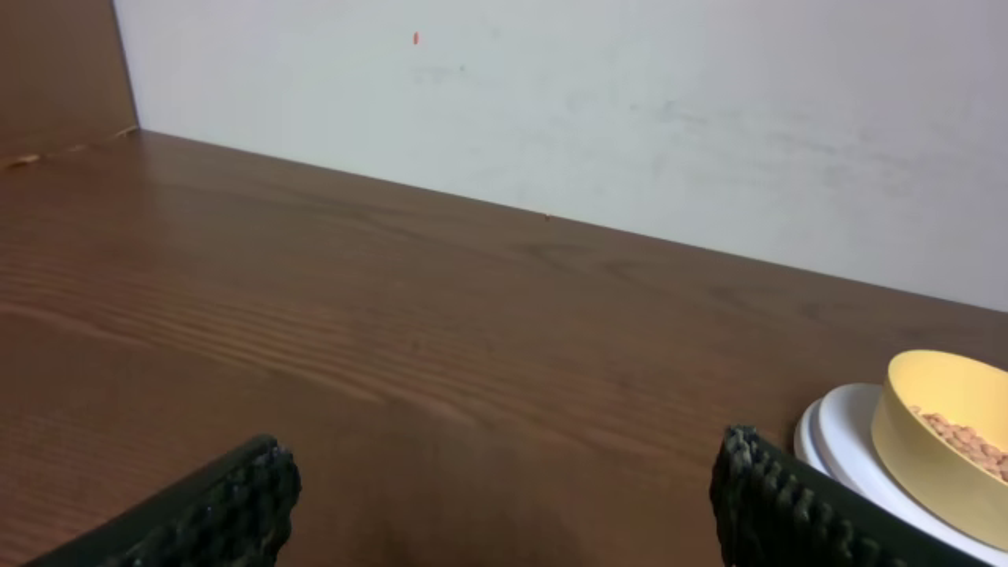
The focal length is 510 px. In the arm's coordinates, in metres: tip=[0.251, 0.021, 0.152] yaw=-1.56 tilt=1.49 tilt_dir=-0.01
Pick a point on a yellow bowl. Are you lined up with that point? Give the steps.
Yellow bowl: at (942, 383)
Going straight down, the gripper lands: below the image
Error right in the image ≈ 0.298 m
Error up in the image ≈ 0.182 m
Image right, in the arm's axes = (cos(yaw), sin(yaw)) = (cos(-1.56), sin(-1.56)) = (0.011, -1.000)
Image up, in the arm's axes = (-sin(yaw), cos(yaw)) = (1.000, 0.011)
Move = error right · image right + error up · image up = 0.298 · (0.011, -1.000) + 0.182 · (1.000, 0.011) = (0.185, -0.296) m
Goal = tip + move = (0.251, 0.021) + (0.185, -0.296) = (0.436, -0.275) m
Distance to move = √(0.185² + (-0.296)²) = 0.349 m
Lined up (within 0.02 m)? 0.349 ≥ 0.02, so no
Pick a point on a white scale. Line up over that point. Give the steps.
White scale: at (835, 448)
Going straight down, the gripper lands: below the image
Error right in the image ≈ 0.224 m
Error up in the image ≈ 0.149 m
Image right, in the arm's axes = (cos(yaw), sin(yaw)) = (cos(-1.56), sin(-1.56)) = (0.011, -1.000)
Image up, in the arm's axes = (-sin(yaw), cos(yaw)) = (1.000, 0.011)
Move = error right · image right + error up · image up = 0.224 · (0.011, -1.000) + 0.149 · (1.000, 0.011) = (0.151, -0.222) m
Goal = tip + move = (0.251, 0.021) + (0.151, -0.222) = (0.402, -0.201) m
Distance to move = √(0.151² + (-0.222)²) = 0.268 m
Lined up already (within 0.02 m)? 0.268 ≥ 0.02, so no
